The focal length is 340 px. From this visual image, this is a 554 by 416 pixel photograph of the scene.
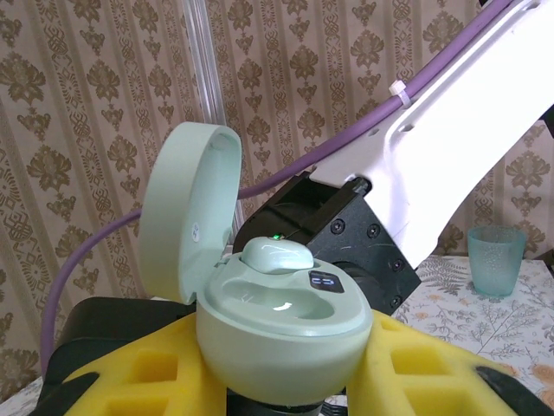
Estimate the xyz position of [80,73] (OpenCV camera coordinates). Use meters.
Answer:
(-0.347, -0.235, 0.579)

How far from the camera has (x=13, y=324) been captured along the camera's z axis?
1.597 feet

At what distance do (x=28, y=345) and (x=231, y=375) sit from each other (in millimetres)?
600

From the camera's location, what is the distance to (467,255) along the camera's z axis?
72.1 cm

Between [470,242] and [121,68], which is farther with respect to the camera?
[121,68]

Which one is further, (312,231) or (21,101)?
(21,101)

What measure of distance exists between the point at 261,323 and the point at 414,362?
0.111 feet

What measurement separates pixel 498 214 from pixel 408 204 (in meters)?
0.645

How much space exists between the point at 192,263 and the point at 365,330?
0.132 feet

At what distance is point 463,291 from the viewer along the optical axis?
1.820ft

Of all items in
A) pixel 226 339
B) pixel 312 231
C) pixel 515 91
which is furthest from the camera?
pixel 515 91

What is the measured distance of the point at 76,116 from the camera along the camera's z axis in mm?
574

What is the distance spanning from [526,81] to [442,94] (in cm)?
5.1

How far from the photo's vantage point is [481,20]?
19.3 centimetres

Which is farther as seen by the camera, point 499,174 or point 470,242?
point 499,174

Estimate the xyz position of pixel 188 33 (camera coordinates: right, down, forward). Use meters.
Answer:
(-0.225, -0.429, 0.821)

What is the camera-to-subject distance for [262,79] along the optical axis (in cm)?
80.6

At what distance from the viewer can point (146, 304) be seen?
0.507 feet

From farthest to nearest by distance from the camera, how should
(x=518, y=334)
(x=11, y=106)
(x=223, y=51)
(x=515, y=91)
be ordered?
(x=223, y=51) > (x=11, y=106) > (x=518, y=334) > (x=515, y=91)

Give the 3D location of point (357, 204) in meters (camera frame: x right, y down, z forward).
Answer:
(0.031, -0.001, 0.136)

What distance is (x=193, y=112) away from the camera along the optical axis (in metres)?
0.838

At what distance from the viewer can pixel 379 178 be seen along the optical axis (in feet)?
0.470

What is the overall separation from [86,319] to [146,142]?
63.9 cm
